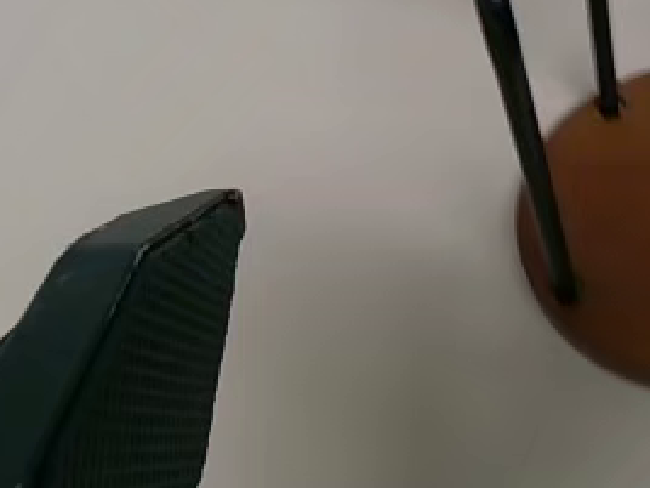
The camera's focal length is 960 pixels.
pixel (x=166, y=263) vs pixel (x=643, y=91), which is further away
Pixel (x=643, y=91)
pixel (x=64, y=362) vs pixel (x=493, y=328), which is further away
Pixel (x=493, y=328)
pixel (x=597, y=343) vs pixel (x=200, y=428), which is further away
Pixel (x=597, y=343)
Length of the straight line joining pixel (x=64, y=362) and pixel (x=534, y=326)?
204 mm
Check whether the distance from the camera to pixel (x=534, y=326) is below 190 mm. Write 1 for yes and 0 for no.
0
